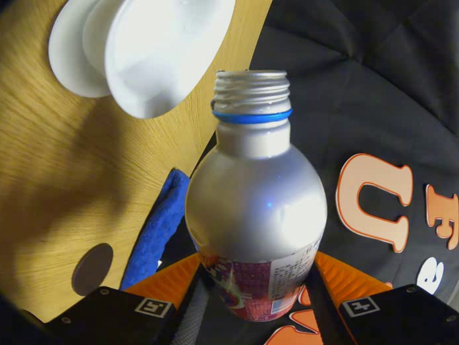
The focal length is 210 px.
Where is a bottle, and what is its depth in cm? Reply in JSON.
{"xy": [257, 199], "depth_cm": 7.4}
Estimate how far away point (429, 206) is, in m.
0.557
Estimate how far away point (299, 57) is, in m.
0.596
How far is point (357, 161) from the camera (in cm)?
55.6
